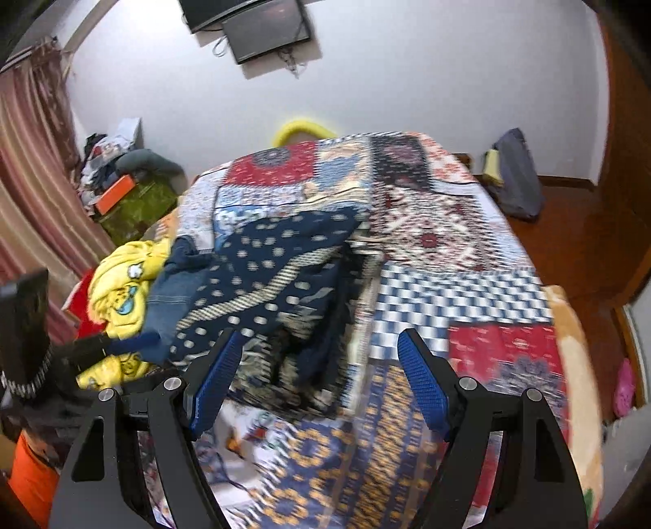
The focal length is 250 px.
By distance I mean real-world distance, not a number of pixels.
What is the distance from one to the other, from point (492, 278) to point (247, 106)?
1367 mm

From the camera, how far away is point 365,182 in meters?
0.458

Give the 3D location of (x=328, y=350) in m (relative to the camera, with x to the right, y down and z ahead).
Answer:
(0.011, 0.082, 0.243)

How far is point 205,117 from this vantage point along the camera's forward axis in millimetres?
1163

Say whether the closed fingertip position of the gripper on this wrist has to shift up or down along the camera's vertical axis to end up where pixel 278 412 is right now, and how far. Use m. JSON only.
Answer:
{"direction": "down", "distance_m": 0.119}

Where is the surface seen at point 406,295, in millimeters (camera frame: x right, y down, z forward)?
(113, 33, 303)

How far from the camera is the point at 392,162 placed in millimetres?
498

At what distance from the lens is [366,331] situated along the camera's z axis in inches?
10.80

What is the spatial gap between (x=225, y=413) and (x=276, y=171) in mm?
555

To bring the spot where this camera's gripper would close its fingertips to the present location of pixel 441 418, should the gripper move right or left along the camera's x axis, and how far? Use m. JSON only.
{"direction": "right", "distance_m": 0.040}

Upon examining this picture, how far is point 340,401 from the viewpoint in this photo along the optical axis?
0.777ft

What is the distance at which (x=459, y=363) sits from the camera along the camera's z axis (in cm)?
22.2

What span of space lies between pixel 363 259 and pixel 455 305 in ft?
0.428

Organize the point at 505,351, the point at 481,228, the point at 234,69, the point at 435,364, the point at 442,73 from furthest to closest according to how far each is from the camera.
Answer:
the point at 234,69, the point at 442,73, the point at 481,228, the point at 505,351, the point at 435,364

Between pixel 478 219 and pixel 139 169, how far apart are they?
1.681 m

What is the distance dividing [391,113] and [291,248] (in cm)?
117.7

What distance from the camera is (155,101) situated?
3.464 ft

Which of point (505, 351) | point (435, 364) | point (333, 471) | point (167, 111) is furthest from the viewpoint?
point (167, 111)

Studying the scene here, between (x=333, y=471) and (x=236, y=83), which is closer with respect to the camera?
(x=333, y=471)

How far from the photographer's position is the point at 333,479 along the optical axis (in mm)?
175

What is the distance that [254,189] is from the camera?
0.576 metres

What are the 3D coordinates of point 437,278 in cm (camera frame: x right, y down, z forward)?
(17.4, 1.2, 33.3)

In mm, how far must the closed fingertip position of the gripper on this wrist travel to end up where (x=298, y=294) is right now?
121

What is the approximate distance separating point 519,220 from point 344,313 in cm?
129.4

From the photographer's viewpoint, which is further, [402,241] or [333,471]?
[402,241]

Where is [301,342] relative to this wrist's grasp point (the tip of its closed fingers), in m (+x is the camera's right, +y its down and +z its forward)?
(-0.016, 0.033, 0.106)

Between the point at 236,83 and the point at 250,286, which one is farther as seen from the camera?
the point at 236,83
